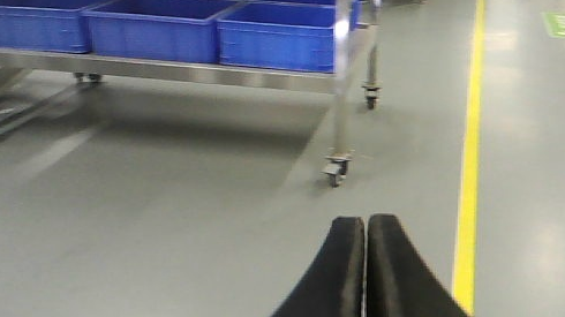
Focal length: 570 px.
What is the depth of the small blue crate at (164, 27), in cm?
212.4
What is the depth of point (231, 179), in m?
2.067
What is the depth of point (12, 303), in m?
1.452
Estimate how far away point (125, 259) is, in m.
1.633
